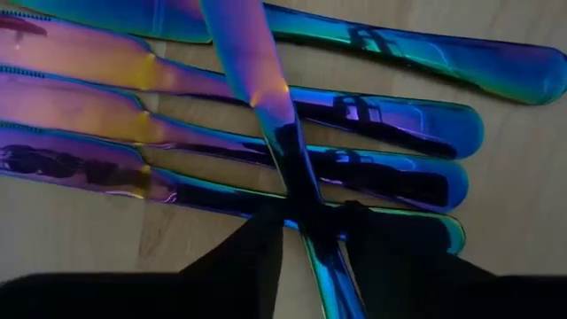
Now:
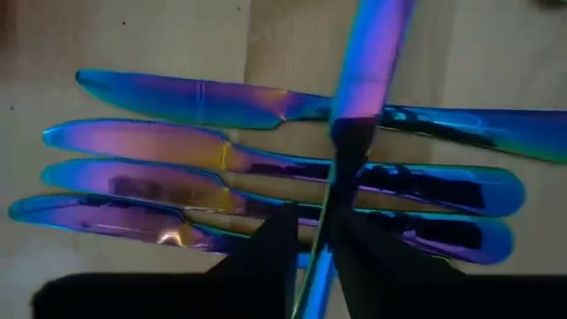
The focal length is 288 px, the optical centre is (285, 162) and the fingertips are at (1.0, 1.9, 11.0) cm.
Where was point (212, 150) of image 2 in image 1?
[132, 63]
